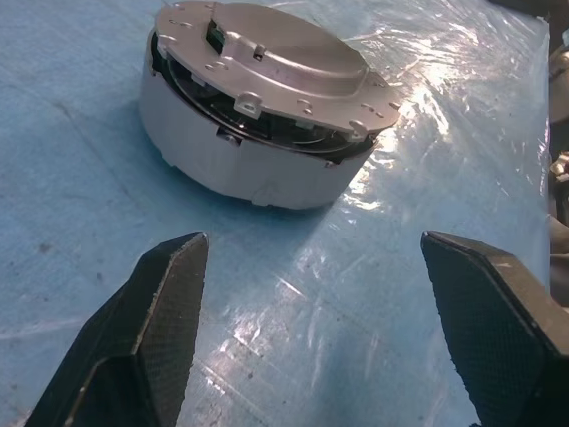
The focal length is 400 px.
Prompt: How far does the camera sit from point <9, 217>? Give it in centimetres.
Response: 10.9 cm

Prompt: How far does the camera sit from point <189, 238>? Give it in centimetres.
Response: 9.7 cm

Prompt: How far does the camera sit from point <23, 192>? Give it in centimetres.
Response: 11.6 cm

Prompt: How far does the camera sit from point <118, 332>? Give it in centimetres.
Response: 6.1 cm

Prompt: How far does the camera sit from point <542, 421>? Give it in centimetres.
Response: 6.2 cm

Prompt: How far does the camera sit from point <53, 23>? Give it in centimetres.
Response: 17.9 cm

